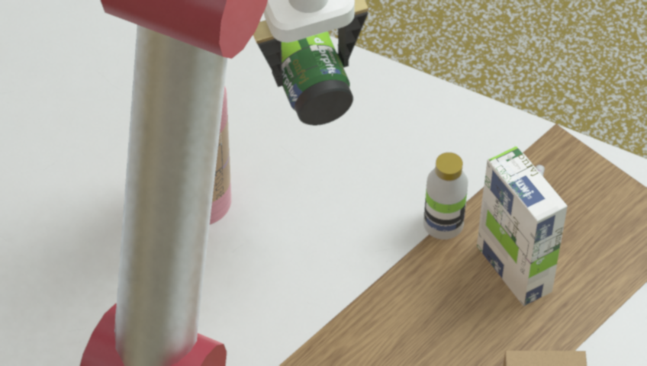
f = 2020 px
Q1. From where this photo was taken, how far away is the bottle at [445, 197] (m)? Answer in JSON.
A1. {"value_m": 2.20}

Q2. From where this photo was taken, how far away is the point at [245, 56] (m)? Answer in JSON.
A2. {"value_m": 2.42}

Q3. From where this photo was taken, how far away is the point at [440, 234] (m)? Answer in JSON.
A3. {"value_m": 2.25}

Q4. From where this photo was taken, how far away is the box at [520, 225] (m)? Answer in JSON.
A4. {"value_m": 2.12}

